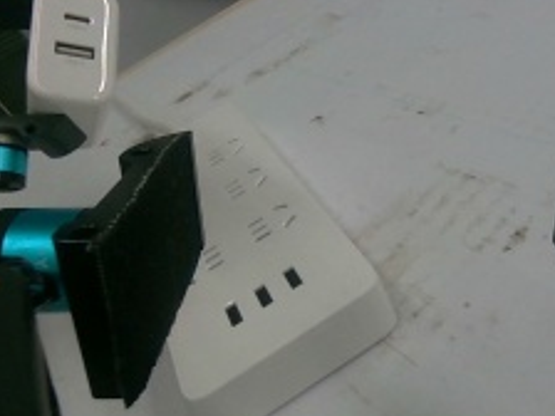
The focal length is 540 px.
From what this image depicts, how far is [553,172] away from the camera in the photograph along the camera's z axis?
248mm

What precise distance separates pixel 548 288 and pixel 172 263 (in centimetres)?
16.7

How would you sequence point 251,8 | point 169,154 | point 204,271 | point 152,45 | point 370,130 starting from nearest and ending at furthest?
point 169,154 → point 204,271 → point 370,130 → point 251,8 → point 152,45

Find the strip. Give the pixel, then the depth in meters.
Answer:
(288, 300), 0.216 meters

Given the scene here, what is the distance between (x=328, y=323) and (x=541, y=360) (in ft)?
0.26

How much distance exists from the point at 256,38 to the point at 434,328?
1.313ft

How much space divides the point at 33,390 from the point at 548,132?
0.28 metres

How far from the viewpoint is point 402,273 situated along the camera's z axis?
0.791 feet

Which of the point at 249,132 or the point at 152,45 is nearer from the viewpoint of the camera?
the point at 249,132

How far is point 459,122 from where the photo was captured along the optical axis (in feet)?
1.00

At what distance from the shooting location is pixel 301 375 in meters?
0.21

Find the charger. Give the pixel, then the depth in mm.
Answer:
(68,48), 196 mm

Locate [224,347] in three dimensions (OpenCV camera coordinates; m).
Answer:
(-0.020, 0.054, 0.212)

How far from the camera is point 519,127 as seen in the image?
0.923 ft

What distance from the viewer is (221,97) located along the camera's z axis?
18.16 inches

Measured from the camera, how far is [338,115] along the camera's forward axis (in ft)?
1.20

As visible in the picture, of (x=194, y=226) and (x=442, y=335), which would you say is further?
(x=442, y=335)

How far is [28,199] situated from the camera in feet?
1.51

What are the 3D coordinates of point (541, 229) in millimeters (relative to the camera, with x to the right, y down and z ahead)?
(117, 9, 227)
